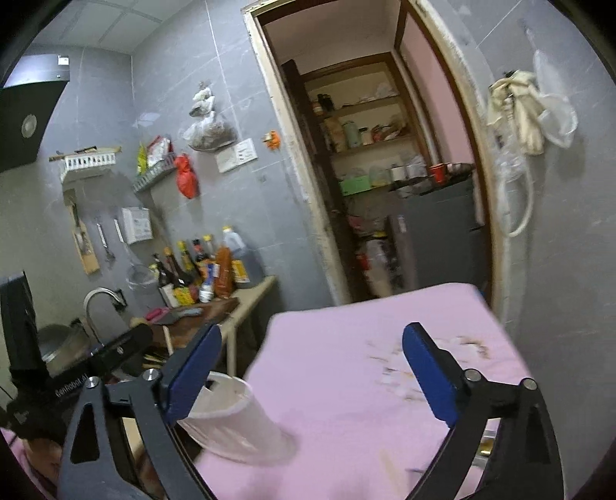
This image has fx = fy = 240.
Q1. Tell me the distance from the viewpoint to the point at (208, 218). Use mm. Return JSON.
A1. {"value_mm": 944}

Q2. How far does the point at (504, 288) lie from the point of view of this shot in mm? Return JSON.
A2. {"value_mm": 745}

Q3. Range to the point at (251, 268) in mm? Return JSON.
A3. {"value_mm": 893}

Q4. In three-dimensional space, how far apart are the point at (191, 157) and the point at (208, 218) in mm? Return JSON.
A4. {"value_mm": 285}

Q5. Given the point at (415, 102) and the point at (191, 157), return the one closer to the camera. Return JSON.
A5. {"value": "point at (191, 157)"}

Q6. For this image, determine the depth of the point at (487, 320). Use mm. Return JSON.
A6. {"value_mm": 333}

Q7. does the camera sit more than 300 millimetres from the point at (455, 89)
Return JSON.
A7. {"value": true}

